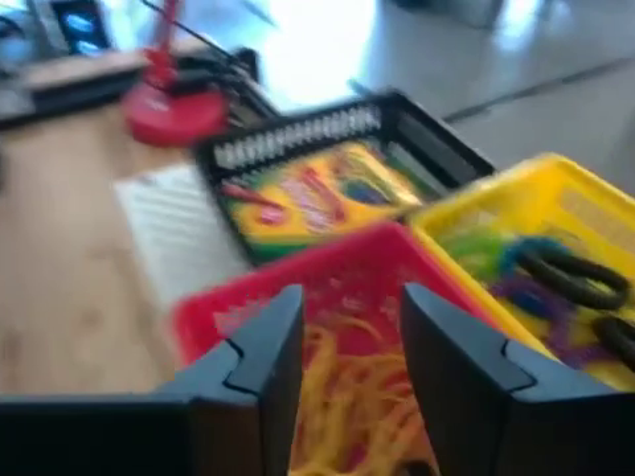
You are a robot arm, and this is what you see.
Work out how far the spot at pixel (21, 251) is from the camera's viewpoint. Don't use digits.
=> Forty-four centimetres.
Give the depth of the spot at pixel (618, 131) relative to the camera. Don't use digits.
=> Two hundred fifteen centimetres.
Depth of the spot at pixel (574, 321) from the viewer? Don't use digits.
=> Twenty-two centimetres.
What's the range from the camera to the spot at pixel (557, 83)? Don't use digits.
=> Two hundred forty-nine centimetres.
the depth at the spot at pixel (390, 295)? Don't use digits.
=> Twenty-two centimetres.
distance from camera to the spot at pixel (438, 290)? Don't use digits.
=> Nineteen centimetres.
Depth of the spot at pixel (23, 86) from the viewer? Don't use digits.
=> Sixty-three centimetres.
